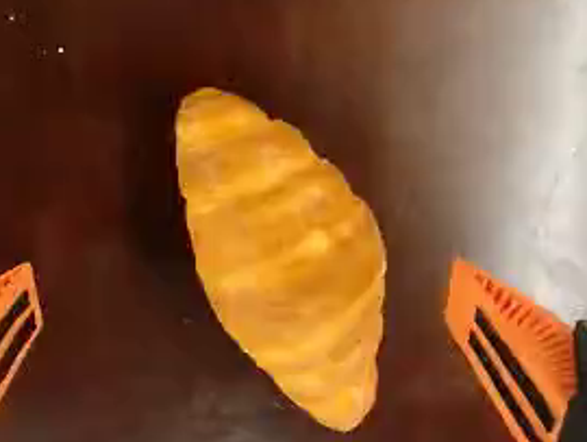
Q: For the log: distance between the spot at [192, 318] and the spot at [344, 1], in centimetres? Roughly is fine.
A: I'd say 14 cm.
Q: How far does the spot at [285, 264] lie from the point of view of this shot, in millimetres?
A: It's about 175 mm away.
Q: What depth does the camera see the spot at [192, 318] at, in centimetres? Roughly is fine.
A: It's 22 cm away.
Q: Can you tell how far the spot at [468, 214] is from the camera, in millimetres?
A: Around 236 mm.
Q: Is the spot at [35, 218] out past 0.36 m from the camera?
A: nope
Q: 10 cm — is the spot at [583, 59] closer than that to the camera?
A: nope
